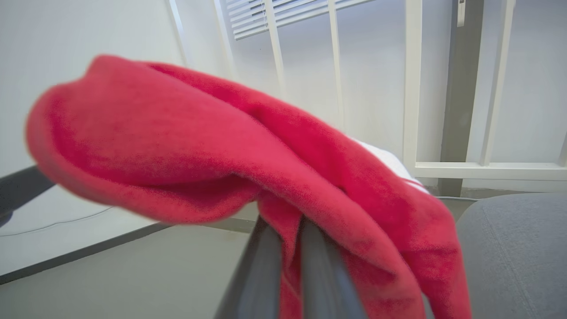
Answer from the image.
Prompt: Is it point (436, 24) or point (314, 72) that's closer to the camera?
Response: point (436, 24)

Prompt: Is it point (204, 290) or point (377, 70) that's closer to the camera?
Response: point (204, 290)

Prompt: Is it point (329, 225) or point (386, 146) that's closer to the camera?
Response: point (329, 225)

Prompt: Camera distance of point (523, 124)? Give it in m.
Response: 0.672

Prompt: Distance, point (314, 72) to point (329, 225)? Give it in m.
Response: 0.928

